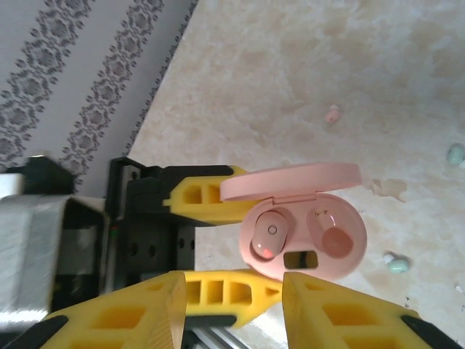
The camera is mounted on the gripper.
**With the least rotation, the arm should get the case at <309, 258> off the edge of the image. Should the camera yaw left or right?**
left

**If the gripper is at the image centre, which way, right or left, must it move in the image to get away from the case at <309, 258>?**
left

